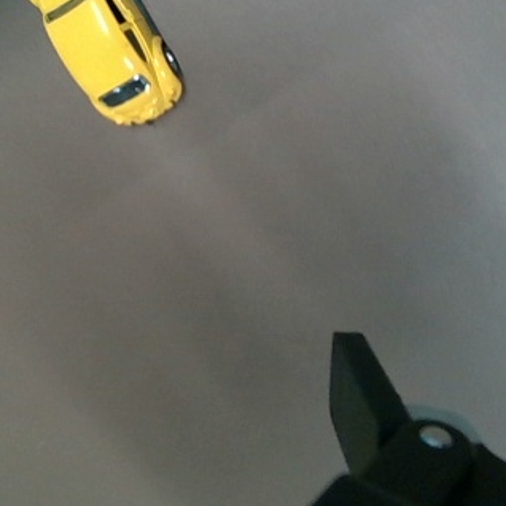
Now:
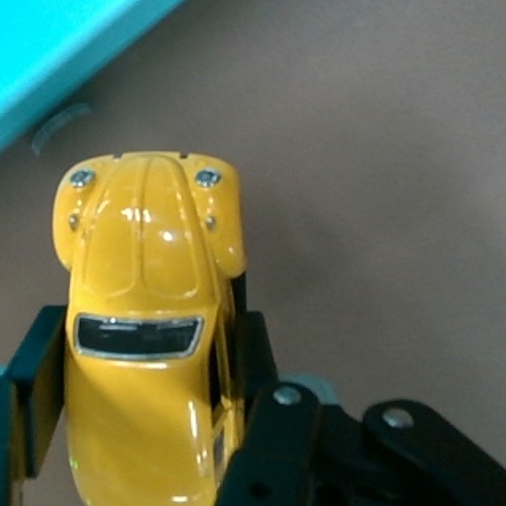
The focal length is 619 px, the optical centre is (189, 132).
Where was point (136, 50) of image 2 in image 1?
out of view
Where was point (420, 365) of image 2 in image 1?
[342, 192]
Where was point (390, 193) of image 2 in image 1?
[323, 22]
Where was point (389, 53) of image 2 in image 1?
out of view
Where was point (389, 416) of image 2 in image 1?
on the gripper
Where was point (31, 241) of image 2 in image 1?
out of view
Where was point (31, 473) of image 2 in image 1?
on the gripper
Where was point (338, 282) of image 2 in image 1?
[268, 111]
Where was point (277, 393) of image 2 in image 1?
on the gripper
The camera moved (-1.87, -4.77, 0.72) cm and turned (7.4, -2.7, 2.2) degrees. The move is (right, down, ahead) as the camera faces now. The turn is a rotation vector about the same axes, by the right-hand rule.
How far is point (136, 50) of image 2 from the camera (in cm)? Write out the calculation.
Match in image 1: out of view, so can't triangulate
Depth by eye ≈ 32.1 cm
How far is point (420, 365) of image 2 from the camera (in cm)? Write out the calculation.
Match in image 1: (342, 192)
Lens distortion: small
Without the rotation = (342, 192) rotated by (-7.4, 2.7, -2.2) degrees = (381, 269)
Shift in y = 269 - 365 = -96 px
Pixels from centre = 269 - 132 = 137 px
Depth = (focal length × move down - pixels from centre × move ahead) / shift = (619 × (-4.77) - 137 × 0.72) / (-96) = (-2952.63 - 98.64) / (-96) = -3051.27 / (-96) = 31.8 cm
